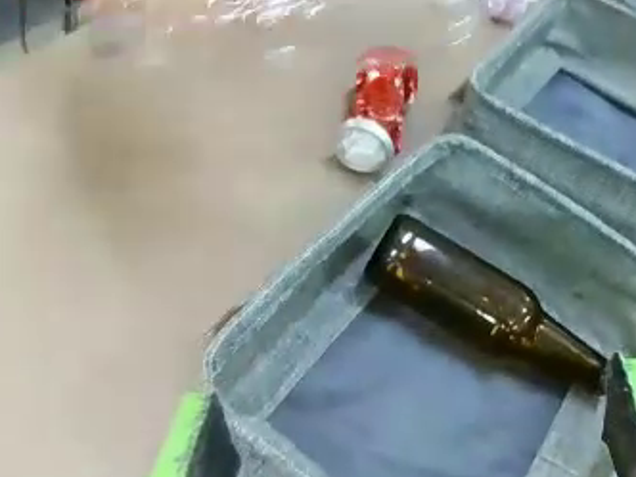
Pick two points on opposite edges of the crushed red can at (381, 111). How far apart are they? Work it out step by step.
True size ~ 4.9 cm
Edges: (348, 102), (405, 118)
Size in pixels = sqrt((405 - 348)**2 + (118 - 102)**2) = 59 px
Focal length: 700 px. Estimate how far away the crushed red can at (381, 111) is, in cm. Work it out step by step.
Depth = focal length * true size / size in pixels = 700 * 4.9 / 59 = 58.1 cm
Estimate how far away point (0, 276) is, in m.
0.409
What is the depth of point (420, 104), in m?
0.657
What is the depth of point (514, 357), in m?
0.474
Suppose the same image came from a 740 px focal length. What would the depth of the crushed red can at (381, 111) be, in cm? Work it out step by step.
Depth = focal length * true size / size in pixels = 740 * 4.9 / 59 = 61.5 cm
